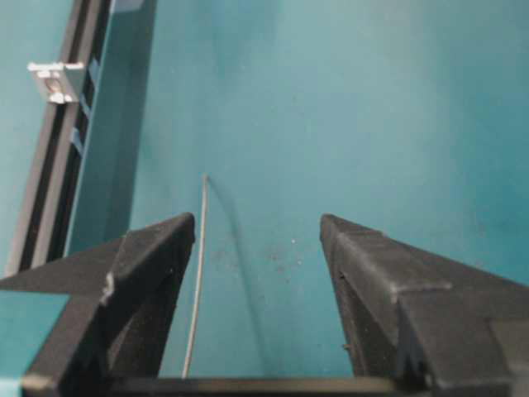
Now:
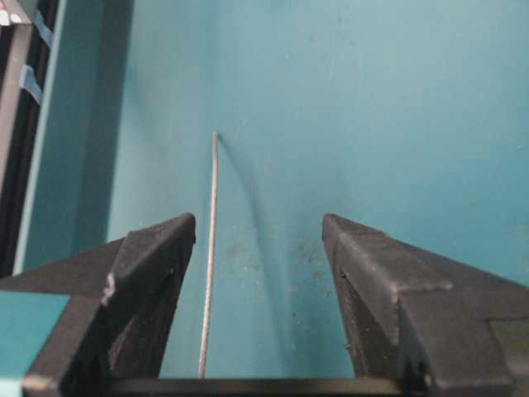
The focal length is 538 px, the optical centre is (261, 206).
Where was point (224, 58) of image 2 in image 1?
[211, 127]
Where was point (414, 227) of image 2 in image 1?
hidden
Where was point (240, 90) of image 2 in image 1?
[223, 147]
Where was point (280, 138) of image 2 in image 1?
[252, 178]
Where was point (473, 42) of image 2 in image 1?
[390, 110]
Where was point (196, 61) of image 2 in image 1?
[191, 129]
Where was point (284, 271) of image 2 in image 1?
[257, 268]
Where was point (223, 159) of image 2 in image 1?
[211, 194]
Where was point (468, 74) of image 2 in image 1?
[387, 131]
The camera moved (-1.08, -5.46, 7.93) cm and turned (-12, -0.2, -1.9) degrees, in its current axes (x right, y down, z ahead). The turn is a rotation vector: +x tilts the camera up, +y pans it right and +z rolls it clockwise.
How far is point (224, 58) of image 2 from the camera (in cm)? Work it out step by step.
Same point in image 1: (211, 127)
Lens distortion: small
Without the rotation = (211, 127) rotated by (12, 0.2, 1.9) degrees = (215, 5)
Shift in y = 5 - 58 = -53 px
Pixels from centre = 5 - 206 = -201 px
Depth = (focal length * move down - pixels from centre * move ahead) / shift = (538 * (-5.46) - (-201) * 7.93) / (-53) = (-2937.48 - (-1593.93)) / (-53) = -1343.55 / (-53) = 25.3 cm
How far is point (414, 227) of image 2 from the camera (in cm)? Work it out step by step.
Same point in image 1: hidden, so can't triangulate
Depth: about 22.4 cm
